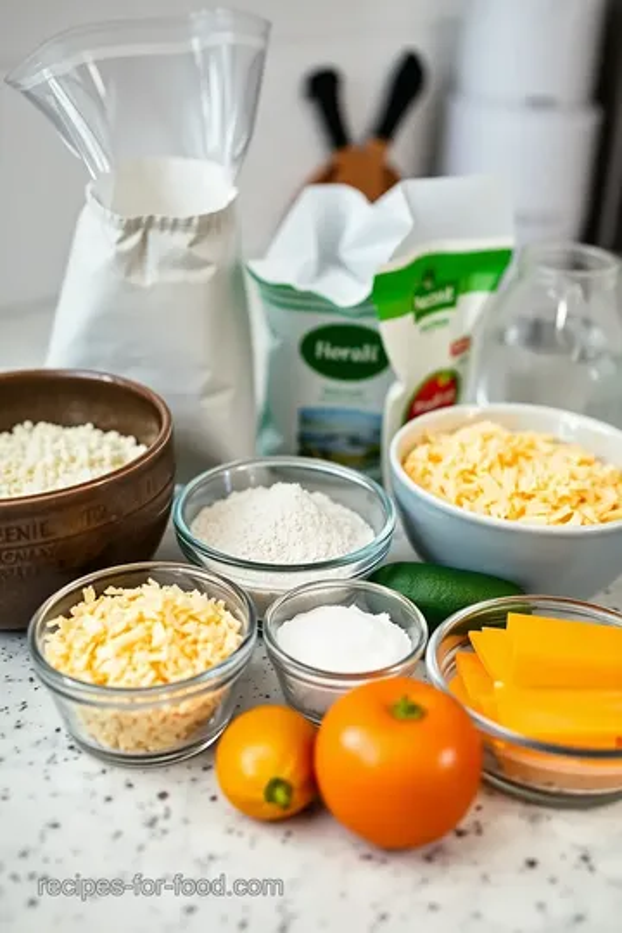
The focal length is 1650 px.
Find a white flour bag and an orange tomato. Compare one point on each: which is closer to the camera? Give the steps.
White flour bag: pixel (161, 213), depth ≈ 95.8 cm
Orange tomato: pixel (398, 762), depth ≈ 71.7 cm
Comparison: 71.7 < 95.8
Closer to the camera: orange tomato
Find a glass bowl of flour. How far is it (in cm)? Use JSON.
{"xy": [284, 524], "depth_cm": 89.6}
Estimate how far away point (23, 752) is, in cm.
79.6
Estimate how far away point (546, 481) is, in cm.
89.8
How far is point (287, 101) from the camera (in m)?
1.222
